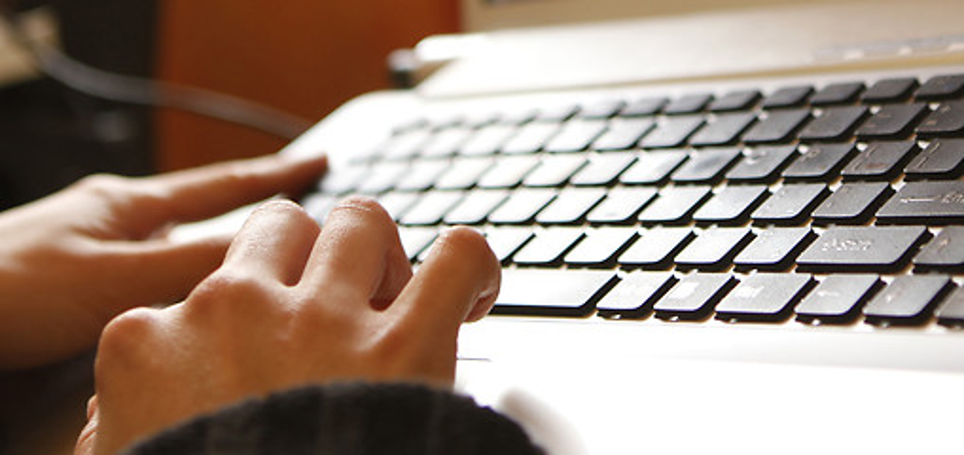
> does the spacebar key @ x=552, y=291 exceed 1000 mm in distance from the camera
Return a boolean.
False
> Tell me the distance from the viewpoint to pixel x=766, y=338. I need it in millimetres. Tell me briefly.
The camera depth at pixel x=766, y=338 is 416 mm.
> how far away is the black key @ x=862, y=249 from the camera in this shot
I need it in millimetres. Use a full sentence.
The distance from the camera to the black key @ x=862, y=249 is 427 mm.
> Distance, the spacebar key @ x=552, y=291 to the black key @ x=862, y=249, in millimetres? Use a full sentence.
Measured in 3D, the distance from the spacebar key @ x=552, y=291 to the black key @ x=862, y=249 is 88 mm.
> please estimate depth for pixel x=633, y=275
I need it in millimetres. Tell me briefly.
Along the camera's viewing axis, pixel x=633, y=275 is 457 mm out.
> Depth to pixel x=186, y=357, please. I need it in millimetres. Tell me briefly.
Measured from the camera, pixel x=186, y=357 is 424 mm away.
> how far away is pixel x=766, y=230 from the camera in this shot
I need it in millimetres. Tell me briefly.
Measured from the camera, pixel x=766, y=230 is 456 mm away.
